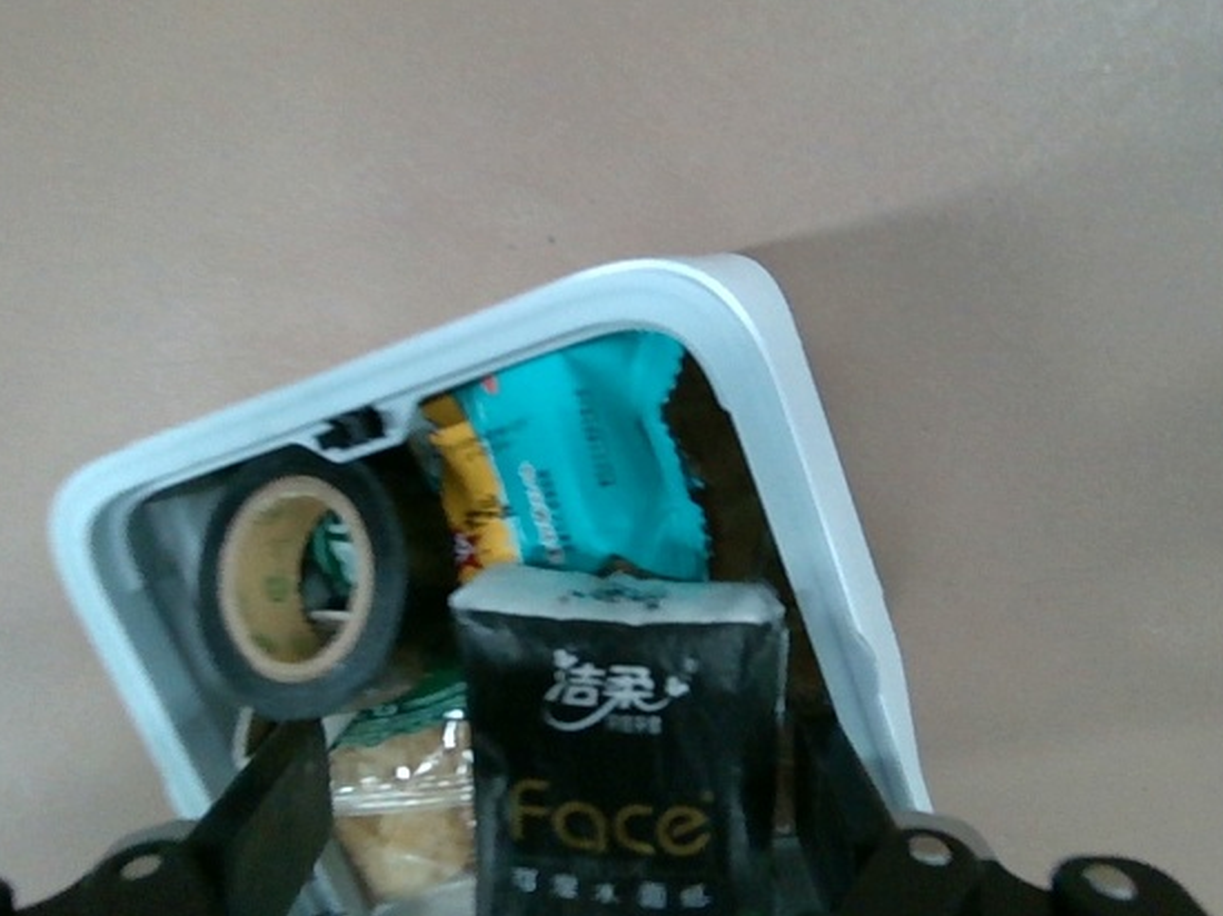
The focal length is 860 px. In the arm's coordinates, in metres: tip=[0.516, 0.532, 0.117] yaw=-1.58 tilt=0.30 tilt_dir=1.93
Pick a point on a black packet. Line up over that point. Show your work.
Black packet: at (617, 779)
Going straight down, the gripper lands at: (564, 736)
Offset right in the image: about 0.017 m
Offset up in the image: about 0.008 m (as if seen from straight overhead; perspective puts the point's pixel below the landing spot)
Image right, in the arm's axes = (cos(yaw), sin(yaw)) = (cos(-1.58), sin(-1.58)) = (-0.009, -1.000)
Image up, in the arm's axes = (-sin(yaw), cos(yaw)) = (1.000, -0.009)
Move = offset right * image right + offset up * image up = 0.017 * (-0.009, -1.000) + 0.008 * (1.000, -0.009) = (0.008, -0.017) m
Target = tip + move = (0.516, 0.532) + (0.008, -0.017) = (0.524, 0.515) m
Distance to move = sqrt(0.008^2 + (-0.017)^2) = 0.019 m
Lined up before moving (within 0.02 m)? 0.019 < 0.02, so yes
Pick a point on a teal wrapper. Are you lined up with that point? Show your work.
Teal wrapper: at (583, 479)
Going straight down, the gripper lands at: (564, 736)
Offset right in the image: about 0.007 m
Offset up in the image: about 0.052 m
Image right, in the arm's axes = (cos(yaw), sin(yaw)) = (cos(-1.58), sin(-1.58)) = (-0.009, -1.000)
Image up, in the arm's axes = (-sin(yaw), cos(yaw)) = (1.000, -0.009)
Move = offset right * image right + offset up * image up = 0.007 * (-0.009, -1.000) + 0.052 * (1.000, -0.009) = (0.052, -0.007) m
Target = tip + move = (0.516, 0.532) + (0.052, -0.007) = (0.568, 0.525) m
Distance to move = sqrt(0.052^2 + (-0.007)^2) = 0.052 m
Lined up (within 0.02 m)? 0.052 >= 0.02, so no
